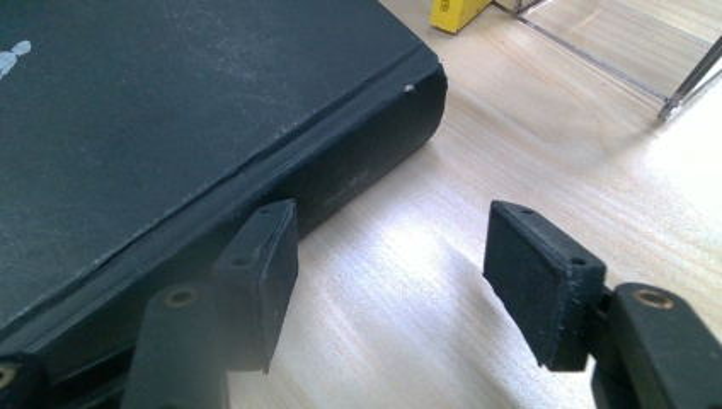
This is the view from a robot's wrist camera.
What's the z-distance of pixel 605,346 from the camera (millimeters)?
66
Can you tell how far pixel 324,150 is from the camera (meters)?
0.109
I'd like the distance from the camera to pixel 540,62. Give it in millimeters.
163
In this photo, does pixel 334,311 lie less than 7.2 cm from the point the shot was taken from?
No
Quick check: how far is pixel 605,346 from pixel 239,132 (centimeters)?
10.3
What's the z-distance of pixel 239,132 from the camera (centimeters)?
11.0
